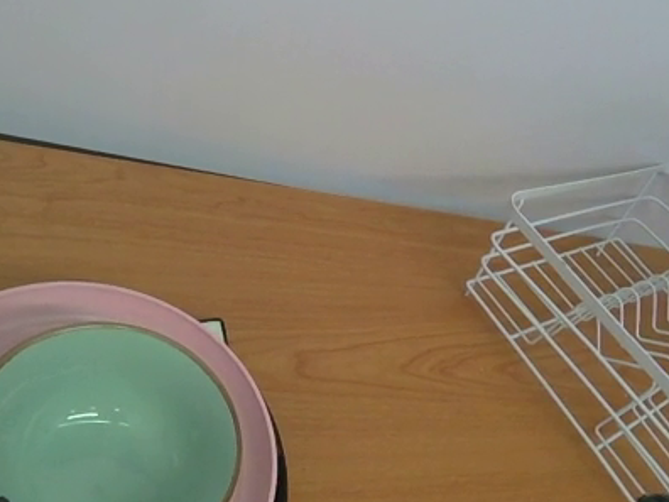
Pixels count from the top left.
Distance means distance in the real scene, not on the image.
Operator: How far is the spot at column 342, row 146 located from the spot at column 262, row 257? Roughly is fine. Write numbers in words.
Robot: fourteen centimetres
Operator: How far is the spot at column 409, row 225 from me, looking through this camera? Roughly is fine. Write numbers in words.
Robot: sixty-five centimetres
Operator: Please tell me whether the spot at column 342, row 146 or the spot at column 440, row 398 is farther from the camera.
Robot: the spot at column 342, row 146
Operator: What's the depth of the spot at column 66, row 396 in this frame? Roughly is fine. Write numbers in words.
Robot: thirty-one centimetres
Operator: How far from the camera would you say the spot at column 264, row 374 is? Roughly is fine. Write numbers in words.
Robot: forty-six centimetres
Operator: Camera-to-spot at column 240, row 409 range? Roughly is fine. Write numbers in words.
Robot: thirty-seven centimetres
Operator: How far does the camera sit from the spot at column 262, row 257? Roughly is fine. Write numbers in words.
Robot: fifty-four centimetres
